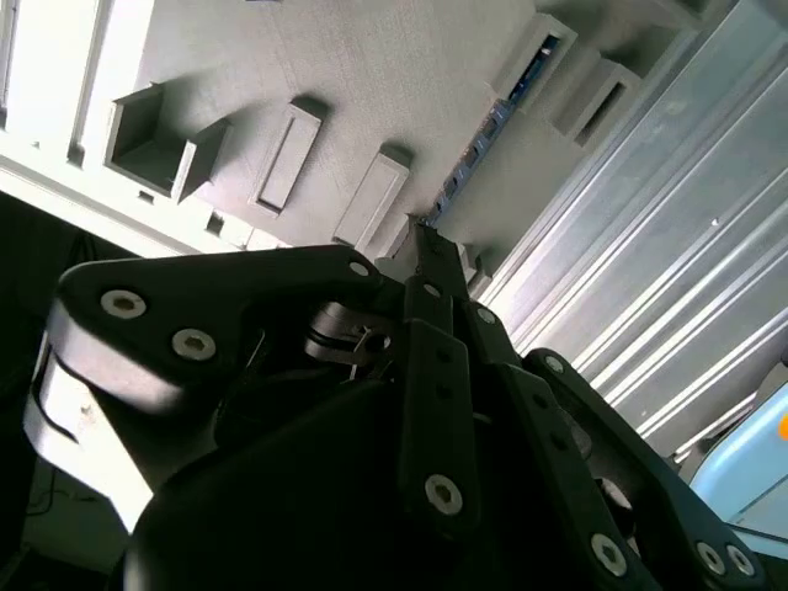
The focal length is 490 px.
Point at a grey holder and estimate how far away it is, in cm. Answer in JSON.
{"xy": [170, 166], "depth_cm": 24.6}
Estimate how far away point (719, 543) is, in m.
0.088
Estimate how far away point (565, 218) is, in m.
0.266
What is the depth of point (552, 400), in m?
0.100
